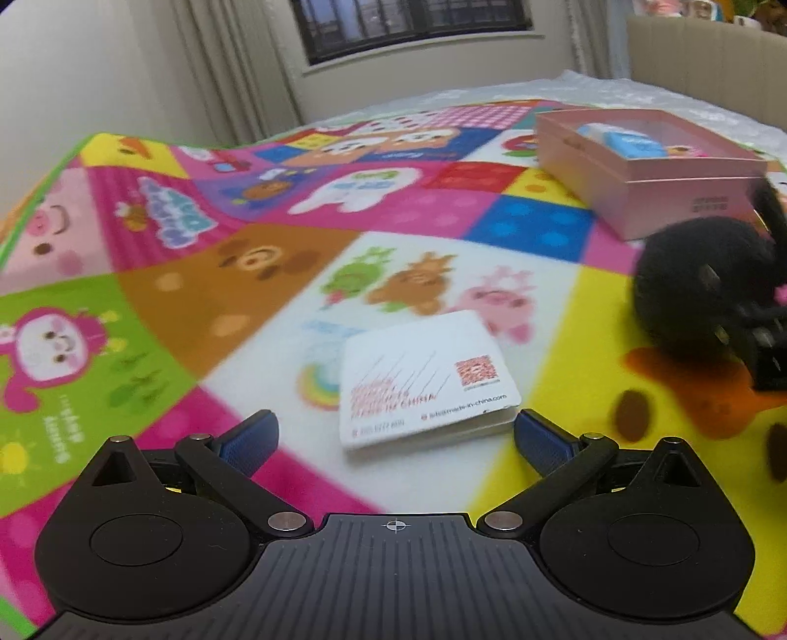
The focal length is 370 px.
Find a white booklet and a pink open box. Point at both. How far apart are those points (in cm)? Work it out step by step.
White booklet: at (422, 374), depth ≈ 17.0 cm
Pink open box: at (688, 197), depth ≈ 21.3 cm
Difference in the image plane ≈ 25.5 cm
Depth difference = 21.3 - 17.0 = 4.3 cm
Straight-line distance = √(difference in the image plane² + depth difference²) = √(25.5² + 4.3²) = 25.9 cm
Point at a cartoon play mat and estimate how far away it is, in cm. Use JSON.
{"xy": [247, 274], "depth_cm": 32.7}
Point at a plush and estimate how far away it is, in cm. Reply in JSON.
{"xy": [703, 284], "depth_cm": 12.1}
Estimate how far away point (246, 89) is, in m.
1.583
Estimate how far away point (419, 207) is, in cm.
34.9
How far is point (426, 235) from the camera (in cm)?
30.3
